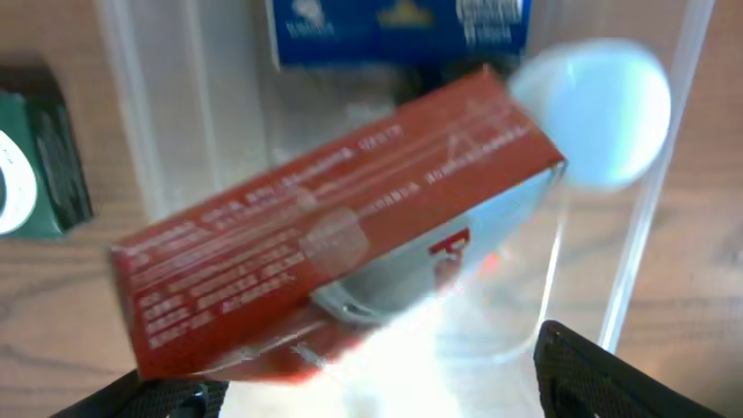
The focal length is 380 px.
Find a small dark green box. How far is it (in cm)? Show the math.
Position in the image: (34, 163)
Edge pixels: (46, 65), (46, 238)
Apparent size = 238 - 65 = 173 px
Real size ≈ 7.7 cm
Depth = focal length · real size / apparent size = 380 · 7.7 / 173 = 16.9 cm
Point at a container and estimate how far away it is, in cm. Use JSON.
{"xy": [656, 174], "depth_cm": 20.6}
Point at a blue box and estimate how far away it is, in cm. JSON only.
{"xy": [395, 28], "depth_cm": 14.0}
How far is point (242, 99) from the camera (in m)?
0.176
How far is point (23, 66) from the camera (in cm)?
16.5
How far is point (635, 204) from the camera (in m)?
0.212
